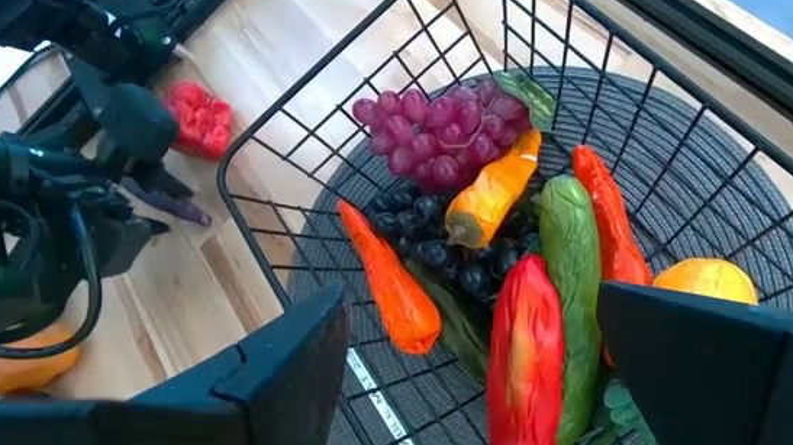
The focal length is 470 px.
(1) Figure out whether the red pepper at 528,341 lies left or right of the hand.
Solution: right
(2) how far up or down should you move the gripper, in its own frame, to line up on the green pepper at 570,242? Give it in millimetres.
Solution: 52 down
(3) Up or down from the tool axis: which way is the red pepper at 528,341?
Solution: down
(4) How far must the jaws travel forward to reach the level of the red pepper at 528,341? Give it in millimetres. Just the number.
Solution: 123
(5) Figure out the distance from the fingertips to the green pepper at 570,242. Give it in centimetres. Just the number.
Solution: 17.9
